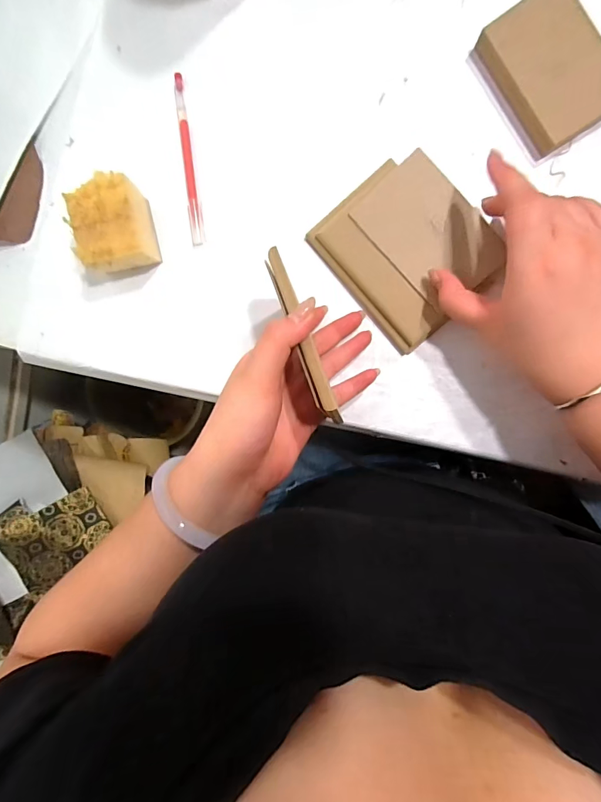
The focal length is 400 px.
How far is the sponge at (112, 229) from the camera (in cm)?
34.7
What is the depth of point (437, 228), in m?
0.325
